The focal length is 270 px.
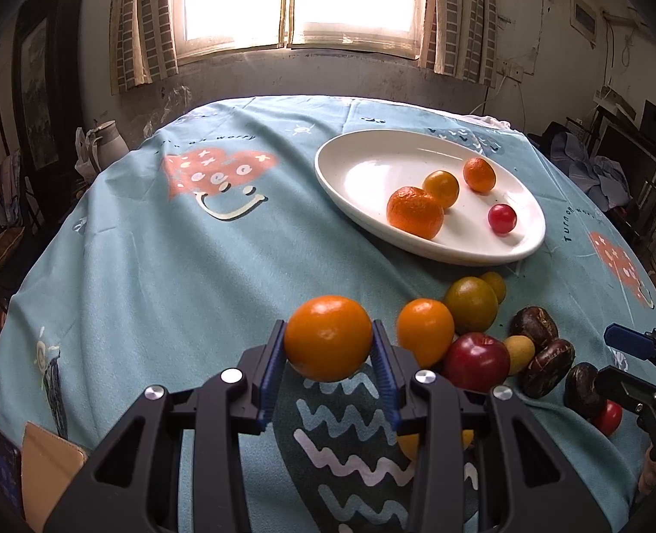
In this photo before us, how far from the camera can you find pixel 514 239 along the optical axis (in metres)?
0.216

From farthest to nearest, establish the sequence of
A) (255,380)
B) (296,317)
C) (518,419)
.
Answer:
(296,317) → (255,380) → (518,419)

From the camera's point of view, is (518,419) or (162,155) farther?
(162,155)

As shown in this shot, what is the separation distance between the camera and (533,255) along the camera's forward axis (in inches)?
8.30

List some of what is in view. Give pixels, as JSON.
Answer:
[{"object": "overexposed window", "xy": [349, 16]}]

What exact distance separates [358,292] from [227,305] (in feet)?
0.293

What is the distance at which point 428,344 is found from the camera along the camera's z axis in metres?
0.132

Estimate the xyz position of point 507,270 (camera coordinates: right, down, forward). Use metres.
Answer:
(0.160, 0.005, 0.197)

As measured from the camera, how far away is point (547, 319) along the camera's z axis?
145 millimetres

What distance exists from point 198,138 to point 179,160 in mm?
96

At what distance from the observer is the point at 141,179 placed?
255mm

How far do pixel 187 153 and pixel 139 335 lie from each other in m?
0.285

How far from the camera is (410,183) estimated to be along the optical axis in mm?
278

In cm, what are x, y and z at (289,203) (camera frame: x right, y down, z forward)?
(-3.6, -5.8, 23.9)

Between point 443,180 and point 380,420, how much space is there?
8.19 inches

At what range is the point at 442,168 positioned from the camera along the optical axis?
312 millimetres

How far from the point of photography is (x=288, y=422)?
0.120 meters
